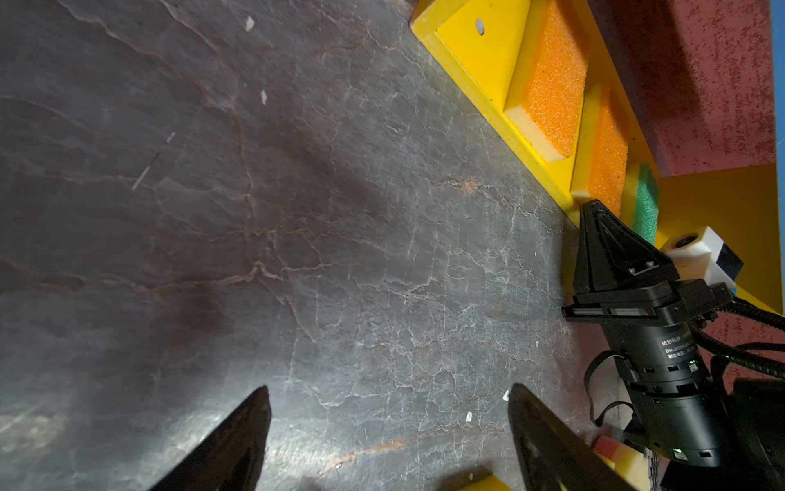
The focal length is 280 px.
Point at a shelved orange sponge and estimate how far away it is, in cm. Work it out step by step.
Pixel: (601, 159)
Opposite edges: (595, 198), (611, 89)
Apparent size = √((611 − 595)² + (198 − 89)²) = 110 px
Real size ≈ 10.7 cm
Distance = focal length × real size ÷ apparent size = 280 × 10.7 ÷ 110 = 27.2 cm
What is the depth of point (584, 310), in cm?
26.3
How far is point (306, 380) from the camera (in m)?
0.138
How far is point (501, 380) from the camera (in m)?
0.232
